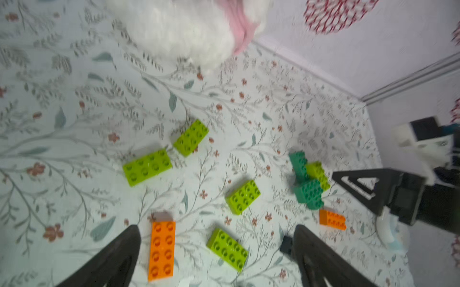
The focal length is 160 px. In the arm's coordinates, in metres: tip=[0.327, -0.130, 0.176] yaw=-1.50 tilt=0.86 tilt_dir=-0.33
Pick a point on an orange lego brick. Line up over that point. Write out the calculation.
Orange lego brick: at (163, 229)
Spot straight below the gripper: (170, 210)
Gap right in the image: about -0.010 m
Gap up in the image: about -0.022 m
Image right, in the arm's axes = (cos(yaw), sin(yaw)) = (cos(-1.50), sin(-1.50)) = (0.071, -0.997)
Image up, in the arm's axes = (-sin(yaw), cos(yaw)) = (0.997, 0.071)
Move = gap right * image right + gap up * image up = -0.010 * (0.071, -0.997) + (-0.022) * (0.997, 0.071) = (-0.023, 0.008) m
Target = tip + move = (0.327, -0.130) + (-0.023, 0.008) = (0.304, -0.122) m
Length of the move = sqrt((-0.023)^2 + 0.008^2) = 0.024 m
Lined up already (within 0.02 m)? 0.024 >= 0.02, so no
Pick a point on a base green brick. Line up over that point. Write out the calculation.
Base green brick: at (243, 196)
Spot straight below the gripper: (170, 210)
Gap right in the image: about 0.125 m
Gap up in the image: about 0.019 m
Image right, in the arm's axes = (cos(yaw), sin(yaw)) = (cos(-1.50), sin(-1.50)) = (0.071, -0.997)
Image up, in the arm's axes = (-sin(yaw), cos(yaw)) = (0.997, 0.071)
Move = gap right * image right + gap up * image up = 0.125 * (0.071, -0.997) + 0.019 * (0.997, 0.071) = (0.028, -0.123) m
Target = tip + move = (0.327, -0.130) + (0.028, -0.123) = (0.355, -0.253) m
Length of the move = sqrt(0.028^2 + (-0.123)^2) = 0.126 m
Lined up already (within 0.02 m)? 0.126 >= 0.02, so no
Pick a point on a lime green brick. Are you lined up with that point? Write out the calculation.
Lime green brick: at (222, 244)
Spot straight below the gripper: (170, 210)
Gap right in the image: about 0.083 m
Gap up in the image: about -0.049 m
Image right, in the arm's axes = (cos(yaw), sin(yaw)) = (cos(-1.50), sin(-1.50)) = (0.071, -0.997)
Image up, in the arm's axes = (-sin(yaw), cos(yaw)) = (0.997, 0.071)
Move = gap right * image right + gap up * image up = 0.083 * (0.071, -0.997) + (-0.049) * (0.997, 0.071) = (-0.043, -0.086) m
Target = tip + move = (0.327, -0.130) + (-0.043, -0.086) = (0.284, -0.216) m
Length of the move = sqrt((-0.043)^2 + (-0.086)^2) = 0.096 m
Lined up (within 0.02 m)? 0.096 >= 0.02, so no
